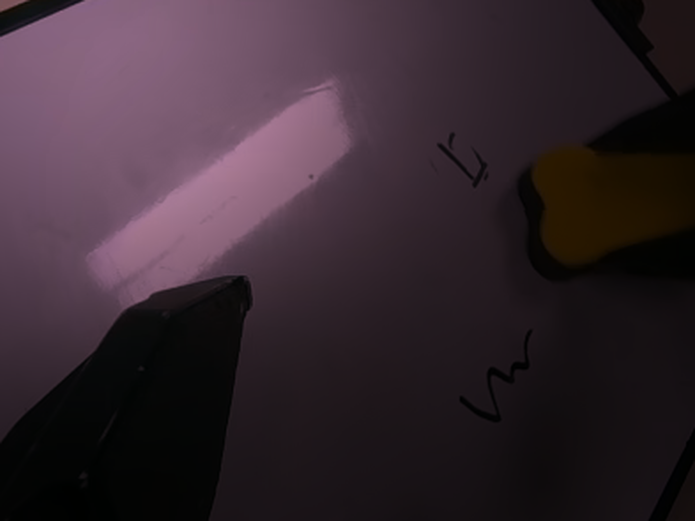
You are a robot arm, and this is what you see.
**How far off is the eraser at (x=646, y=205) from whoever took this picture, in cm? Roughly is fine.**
18

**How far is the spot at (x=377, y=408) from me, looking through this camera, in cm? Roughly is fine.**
16

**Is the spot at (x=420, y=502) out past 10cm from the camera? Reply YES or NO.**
YES

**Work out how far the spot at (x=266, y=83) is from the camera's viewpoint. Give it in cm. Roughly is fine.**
17

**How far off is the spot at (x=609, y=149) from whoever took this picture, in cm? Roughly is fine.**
18

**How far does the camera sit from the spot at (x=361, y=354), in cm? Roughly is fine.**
17

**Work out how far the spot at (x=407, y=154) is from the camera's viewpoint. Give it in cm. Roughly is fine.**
19

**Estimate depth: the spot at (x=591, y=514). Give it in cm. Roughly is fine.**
17

